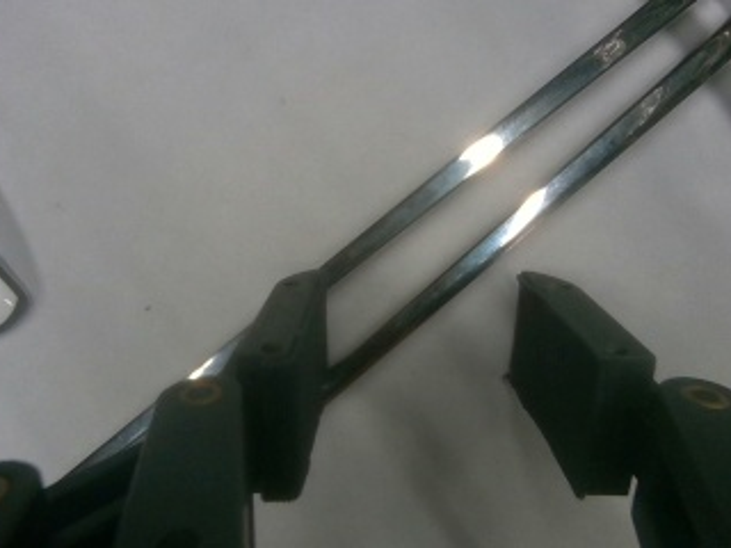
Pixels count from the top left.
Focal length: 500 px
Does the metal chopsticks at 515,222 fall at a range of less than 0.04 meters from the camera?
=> No
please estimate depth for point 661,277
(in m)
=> 0.108 meters
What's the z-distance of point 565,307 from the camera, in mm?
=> 80 millimeters
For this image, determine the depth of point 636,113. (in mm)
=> 108 millimeters
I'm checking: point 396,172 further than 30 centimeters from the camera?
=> No
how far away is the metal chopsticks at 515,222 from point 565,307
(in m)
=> 0.034 meters
